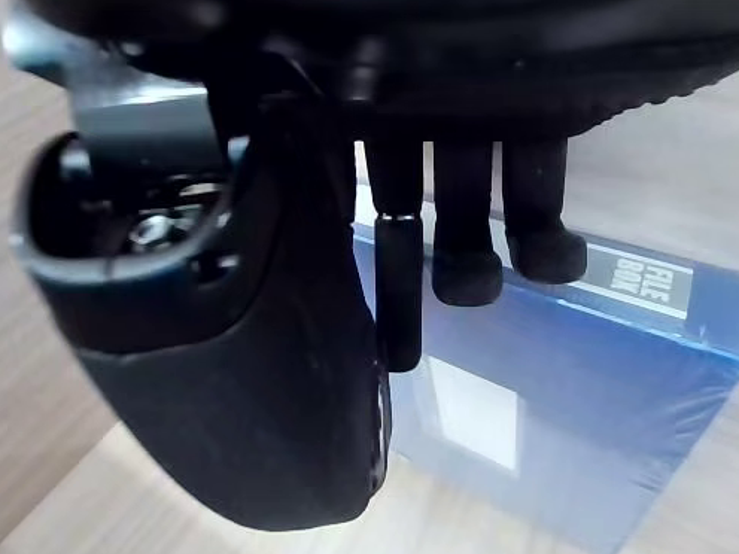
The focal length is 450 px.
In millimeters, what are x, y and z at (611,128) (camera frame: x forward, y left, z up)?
(125, -70, 43)

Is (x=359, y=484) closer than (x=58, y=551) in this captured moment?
Yes

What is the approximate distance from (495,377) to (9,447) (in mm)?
381

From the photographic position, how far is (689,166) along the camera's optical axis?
12.0 centimetres

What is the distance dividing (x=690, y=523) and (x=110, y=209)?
344mm

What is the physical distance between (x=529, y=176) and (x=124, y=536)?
43.1cm

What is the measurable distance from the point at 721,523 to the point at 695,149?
0.242 meters

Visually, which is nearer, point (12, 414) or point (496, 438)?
point (496, 438)

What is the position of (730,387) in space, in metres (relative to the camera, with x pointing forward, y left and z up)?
(0.137, -0.114, -0.035)

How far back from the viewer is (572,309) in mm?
146

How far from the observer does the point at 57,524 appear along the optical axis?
39.7cm

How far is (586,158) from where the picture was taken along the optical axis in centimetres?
13.6

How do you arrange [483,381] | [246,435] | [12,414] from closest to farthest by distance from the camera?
1. [246,435]
2. [483,381]
3. [12,414]

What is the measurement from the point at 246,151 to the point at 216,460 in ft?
0.138

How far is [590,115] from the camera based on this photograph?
66mm

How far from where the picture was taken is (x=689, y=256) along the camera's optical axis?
142 millimetres

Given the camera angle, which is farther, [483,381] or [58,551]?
[58,551]

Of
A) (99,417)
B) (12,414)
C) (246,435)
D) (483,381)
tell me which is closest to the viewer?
(246,435)

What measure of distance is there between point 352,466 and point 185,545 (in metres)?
0.373

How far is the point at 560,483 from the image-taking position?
0.809ft

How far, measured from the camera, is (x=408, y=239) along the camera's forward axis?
0.116m

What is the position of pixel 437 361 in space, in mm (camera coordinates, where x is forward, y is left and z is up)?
(218, -33, -41)

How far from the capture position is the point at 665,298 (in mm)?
141
